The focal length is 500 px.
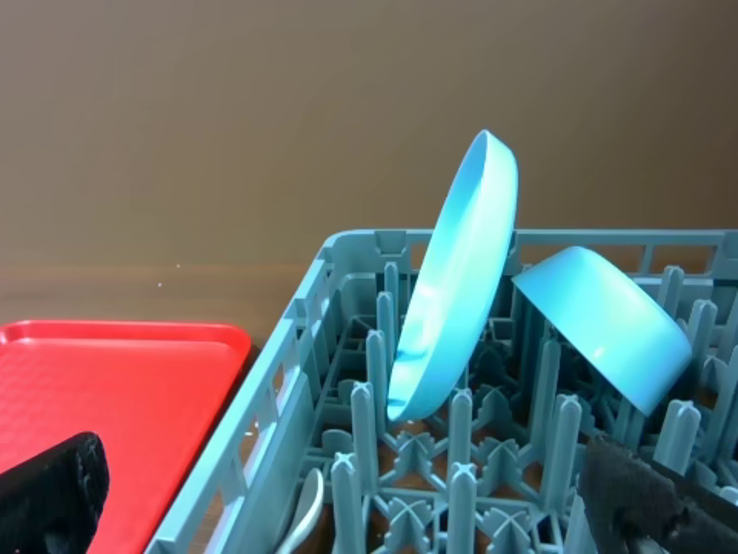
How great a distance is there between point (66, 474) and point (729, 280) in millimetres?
491

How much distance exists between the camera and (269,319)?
520 mm

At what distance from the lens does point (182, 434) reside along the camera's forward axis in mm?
368

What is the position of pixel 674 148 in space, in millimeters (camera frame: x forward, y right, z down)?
(533, 319, -134)

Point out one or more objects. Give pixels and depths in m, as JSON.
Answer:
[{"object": "white spoon", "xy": [305, 516], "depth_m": 0.267}]

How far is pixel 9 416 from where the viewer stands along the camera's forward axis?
0.392m

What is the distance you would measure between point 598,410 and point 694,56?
1.227 ft

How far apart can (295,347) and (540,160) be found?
370 millimetres

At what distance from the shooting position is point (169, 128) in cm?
58.2

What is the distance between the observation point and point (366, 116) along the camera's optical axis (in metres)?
0.552

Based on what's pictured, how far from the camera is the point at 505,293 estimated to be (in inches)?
17.11

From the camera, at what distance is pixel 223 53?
0.541 metres

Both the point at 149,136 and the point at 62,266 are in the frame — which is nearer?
the point at 149,136

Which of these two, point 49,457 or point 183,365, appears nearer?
point 49,457

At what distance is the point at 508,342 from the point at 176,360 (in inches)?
11.77

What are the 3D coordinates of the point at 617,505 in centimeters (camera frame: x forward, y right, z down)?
(8.6, 4.2, 3.8)

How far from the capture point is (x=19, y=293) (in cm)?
60.9
